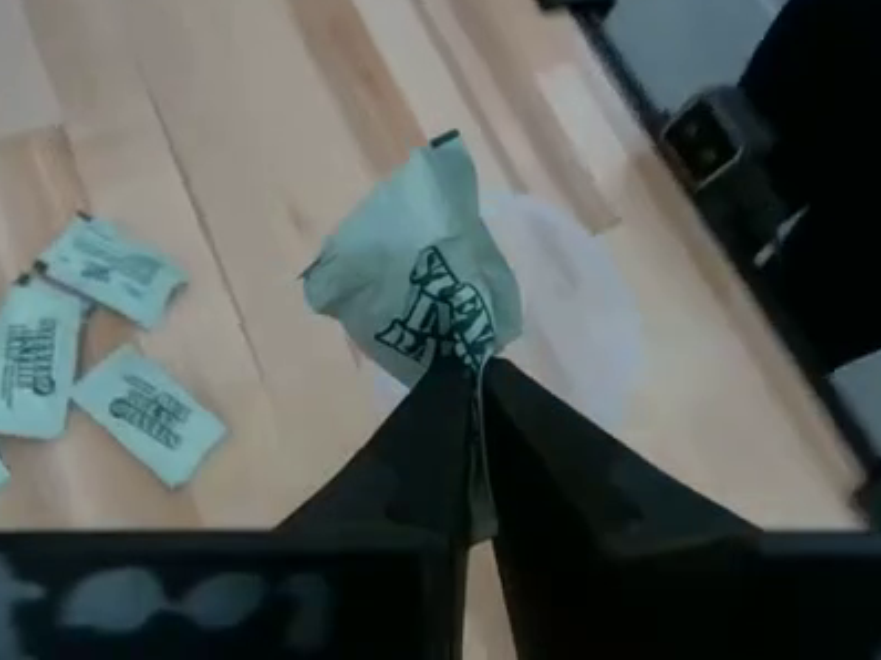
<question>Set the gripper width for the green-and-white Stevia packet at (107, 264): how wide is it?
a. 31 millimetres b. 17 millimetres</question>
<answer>a</answer>
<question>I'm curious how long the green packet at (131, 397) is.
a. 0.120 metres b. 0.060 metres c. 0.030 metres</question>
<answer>b</answer>
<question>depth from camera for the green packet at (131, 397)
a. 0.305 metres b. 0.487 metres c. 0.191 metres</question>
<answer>a</answer>
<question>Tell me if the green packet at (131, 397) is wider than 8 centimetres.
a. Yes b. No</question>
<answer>b</answer>
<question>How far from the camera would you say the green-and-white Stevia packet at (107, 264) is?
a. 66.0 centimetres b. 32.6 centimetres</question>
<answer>b</answer>
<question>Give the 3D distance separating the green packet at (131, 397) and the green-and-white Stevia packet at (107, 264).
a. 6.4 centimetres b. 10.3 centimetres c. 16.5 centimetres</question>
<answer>a</answer>
